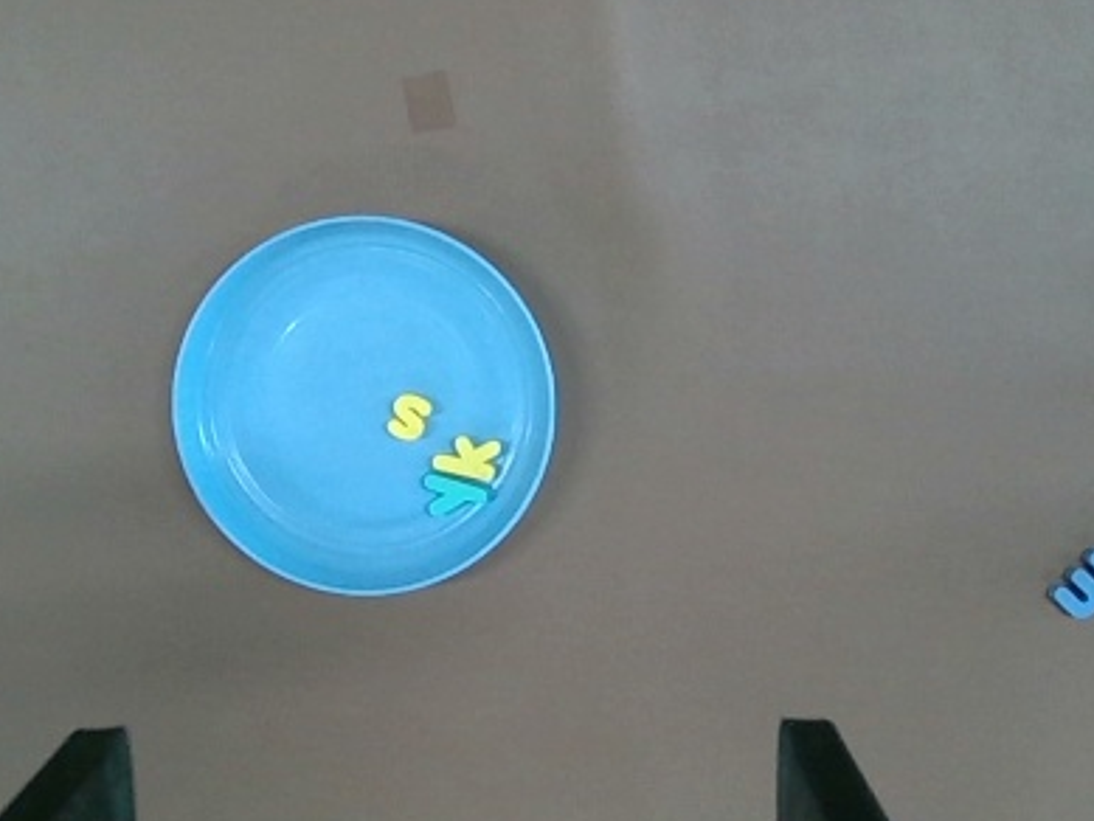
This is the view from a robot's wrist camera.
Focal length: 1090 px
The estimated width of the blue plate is 198 millimeters.
